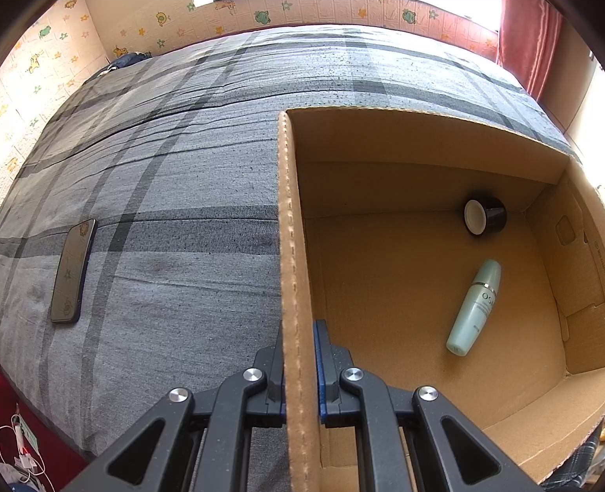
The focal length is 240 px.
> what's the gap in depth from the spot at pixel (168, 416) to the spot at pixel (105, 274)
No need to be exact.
Close to 0.16 meters.
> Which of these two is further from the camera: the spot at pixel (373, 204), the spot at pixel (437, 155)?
That would be the spot at pixel (373, 204).
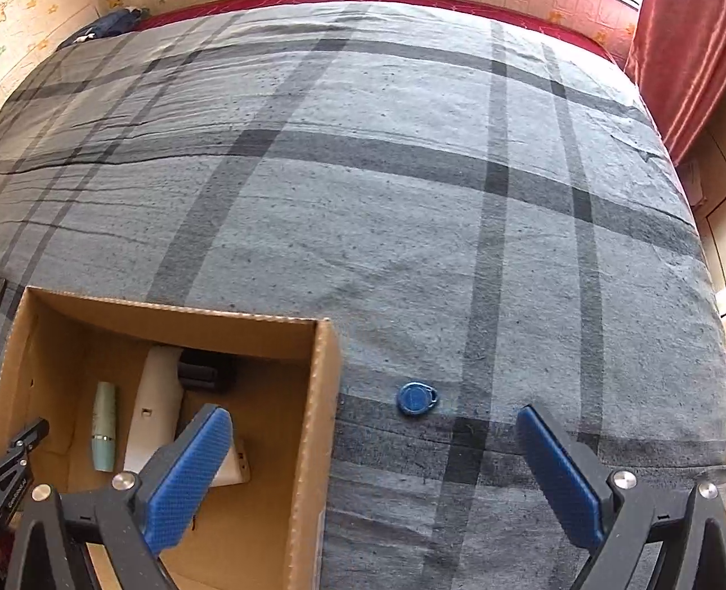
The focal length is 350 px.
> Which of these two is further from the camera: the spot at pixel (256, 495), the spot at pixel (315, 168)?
That would be the spot at pixel (315, 168).
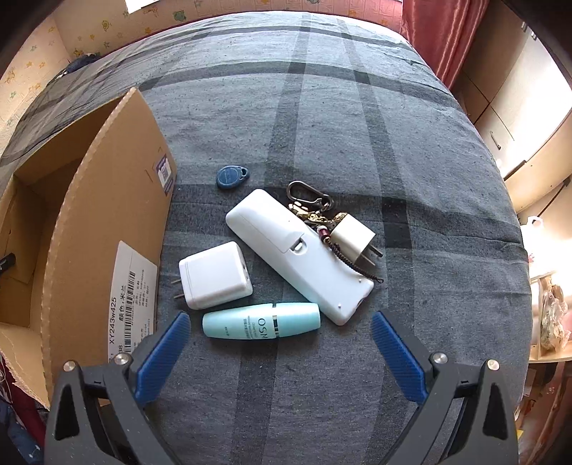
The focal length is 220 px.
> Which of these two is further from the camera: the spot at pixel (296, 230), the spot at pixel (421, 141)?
That would be the spot at pixel (421, 141).
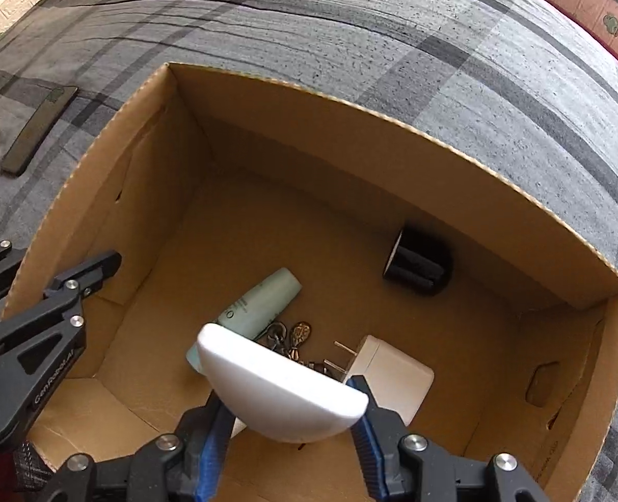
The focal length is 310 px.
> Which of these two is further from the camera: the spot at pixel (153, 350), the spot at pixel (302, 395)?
That would be the spot at pixel (153, 350).
